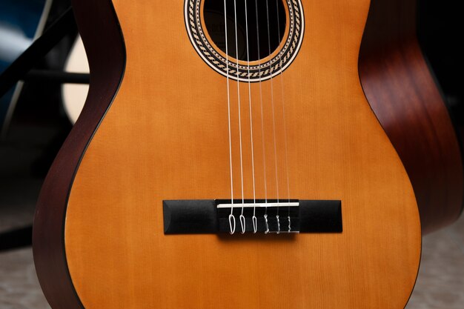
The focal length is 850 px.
The black bridge near x=252, y=216 sits 887 mm from the camera.
Measured along its longest side, the black bridge near x=252, y=216 is about 183 mm.
